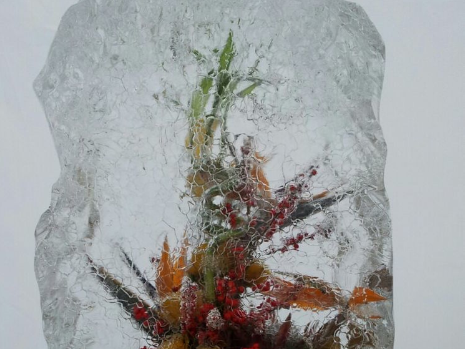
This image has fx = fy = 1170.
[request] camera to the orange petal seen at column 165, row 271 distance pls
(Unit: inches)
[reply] about 62.5 in
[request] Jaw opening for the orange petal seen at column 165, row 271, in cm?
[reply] about 2.1 cm
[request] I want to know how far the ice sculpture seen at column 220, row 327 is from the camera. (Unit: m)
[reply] about 1.552 m
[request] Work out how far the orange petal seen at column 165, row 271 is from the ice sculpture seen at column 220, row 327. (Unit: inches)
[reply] about 4.5 in
